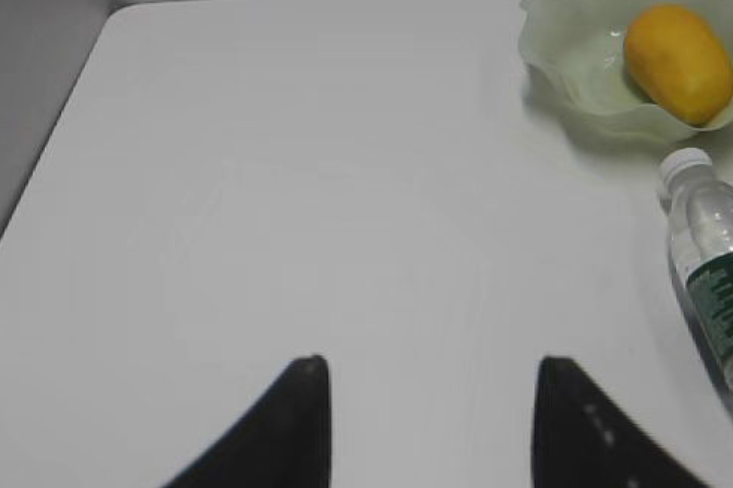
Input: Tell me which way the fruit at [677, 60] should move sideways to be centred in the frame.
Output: left
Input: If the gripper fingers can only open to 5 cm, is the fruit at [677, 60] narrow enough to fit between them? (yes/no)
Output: no
